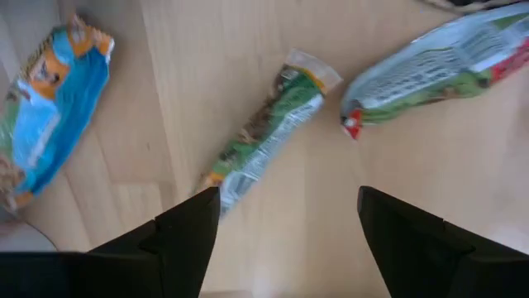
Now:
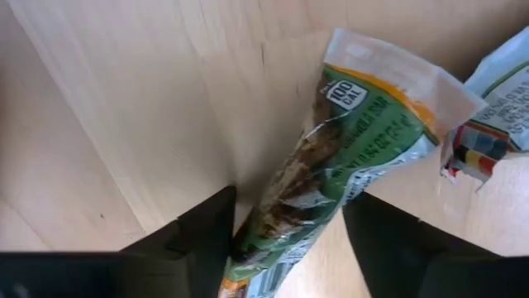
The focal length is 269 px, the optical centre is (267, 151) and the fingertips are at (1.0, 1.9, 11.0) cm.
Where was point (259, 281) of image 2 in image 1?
[229, 181]
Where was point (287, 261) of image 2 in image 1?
[248, 176]
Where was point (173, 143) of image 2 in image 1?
[206, 105]
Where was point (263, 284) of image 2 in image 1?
[232, 184]
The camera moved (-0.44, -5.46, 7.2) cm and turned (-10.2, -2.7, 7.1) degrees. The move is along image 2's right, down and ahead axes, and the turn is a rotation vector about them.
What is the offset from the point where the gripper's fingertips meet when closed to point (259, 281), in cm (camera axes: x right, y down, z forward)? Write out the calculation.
In image 1: (229, 181)
Lens distortion: small
Without the rotation = (229, 181) rotated by (10.2, 2.7, -7.1) degrees = (243, 137)
Shift in y = 137 - 281 = -144 px
Pixels from centre = 137 - 151 = -14 px
Depth = (focal length · move down - pixels from centre · move ahead) / shift = (269 · (-5.46) - (-14) · 7.2) / (-144) = (-1468.74 - (-100.8)) / (-144) = -1367.94 / (-144) = 9.5 cm
Right of the camera = (x - centre x) · depth / focal length = (259 - 267) · 9.5 / 269 = -0.3 cm
Down from the camera = (y - centre y) · depth / focal length = (281 - 151) · 9.5 / 269 = 4.6 cm
From the fingertips = (right, down, depth) - fingertips = (-0.3, 4.6, 9.5) - (1.0, 1.9, 11.0) = (-1.3, 2.7, -1.5) cm
Between the fingers? no
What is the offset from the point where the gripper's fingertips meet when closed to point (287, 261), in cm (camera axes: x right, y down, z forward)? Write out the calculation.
In image 1: (248, 176)
Lens distortion: small
Without the rotation = (248, 176) rotated by (10.2, 2.7, -7.1) degrees = (261, 129)
Shift in y = 129 - 261 = -132 px
Pixels from centre = 129 - 151 = -22 px
Depth = (focal length · move down - pixels from centre · move ahead) / shift = (269 · (-5.46) - (-22) · 7.2) / (-132) = (-1468.74 - (-158.4)) / (-132) = -1310.34 / (-132) = 9.9 cm
Right of the camera = (x - centre x) · depth / focal length = (287 - 267) · 9.9 / 269 = 0.7 cm
Down from the camera = (y - centre y) · depth / focal length = (261 - 151) · 9.9 / 269 = 4.0 cm
From the fingertips = (right, down, depth) - fingertips = (0.7, 4.0, 9.9) - (1.0, 1.9, 11.0) = (-0.3, 2.1, -1.1) cm
Between the fingers? maybe
